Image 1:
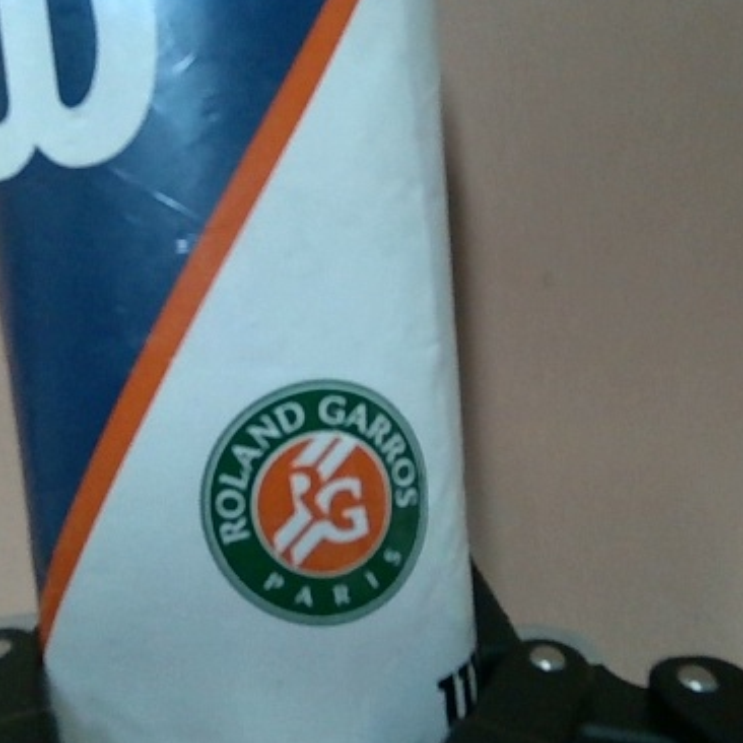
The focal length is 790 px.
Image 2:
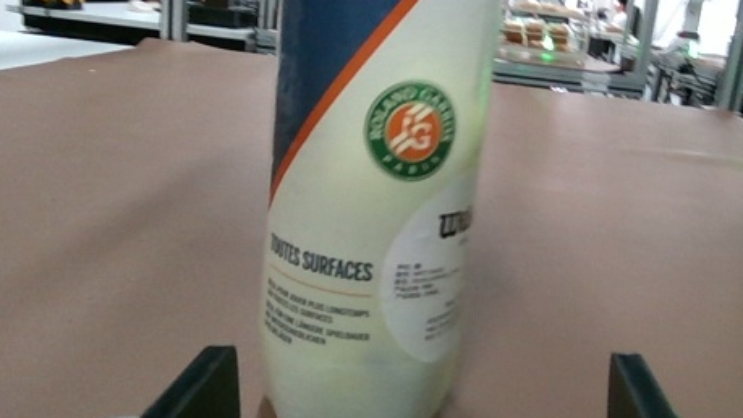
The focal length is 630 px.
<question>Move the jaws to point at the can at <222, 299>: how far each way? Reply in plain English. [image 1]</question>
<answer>Needs 0.4 cm to the left and 6.9 cm up to point at the can at <222, 299>.</answer>
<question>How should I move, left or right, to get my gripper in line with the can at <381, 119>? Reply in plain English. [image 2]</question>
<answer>Hmm, left.</answer>
